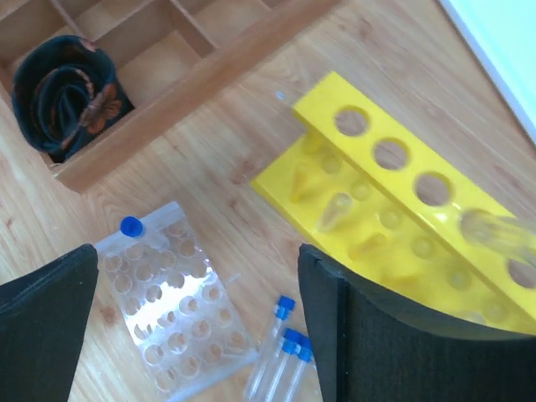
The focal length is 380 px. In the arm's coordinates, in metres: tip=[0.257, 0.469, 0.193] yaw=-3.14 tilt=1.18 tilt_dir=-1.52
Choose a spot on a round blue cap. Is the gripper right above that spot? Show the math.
Round blue cap: at (131, 226)
Going straight down, the gripper lands at: (228, 291)
Error right in the picture ≈ -0.056 m
Error up in the picture ≈ 0.035 m
Picture right, in the arm's axes = (cos(yaw), sin(yaw)) = (cos(-3.14), sin(-3.14)) = (-1.000, -0.002)
Picture up, in the arm's axes = (-sin(yaw), cos(yaw)) = (0.002, -1.000)
Move = error right * picture right + error up * picture up = -0.056 * (-1.000, -0.002) + 0.035 * (0.002, -1.000) = (0.056, -0.035) m
New position = tip + move = (0.257, 0.469) + (0.056, -0.035) = (0.313, 0.434) m
Length of the move = sqrt(0.056^2 + (-0.035)^2) = 0.066 m
Lined up (within 0.02 m)? 0.066 >= 0.02, so no
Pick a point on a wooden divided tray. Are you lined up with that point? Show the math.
Wooden divided tray: at (183, 42)
Going straight down, the gripper lands at: (228, 291)
Error right in the picture ≈ -0.041 m
Error up in the picture ≈ 0.241 m
Picture right, in the arm's axes = (cos(yaw), sin(yaw)) = (cos(-3.14), sin(-3.14)) = (-1.000, -0.002)
Picture up, in the arm's axes = (-sin(yaw), cos(yaw)) = (0.002, -1.000)
Move = error right * picture right + error up * picture up = -0.041 * (-1.000, -0.002) + 0.241 * (0.002, -1.000) = (0.041, -0.241) m
New position = tip + move = (0.257, 0.469) + (0.041, -0.241) = (0.298, 0.228) m
Length of the move = sqrt(0.041^2 + (-0.241)^2) = 0.244 m
Lined up (within 0.02 m)? 0.244 >= 0.02, so no
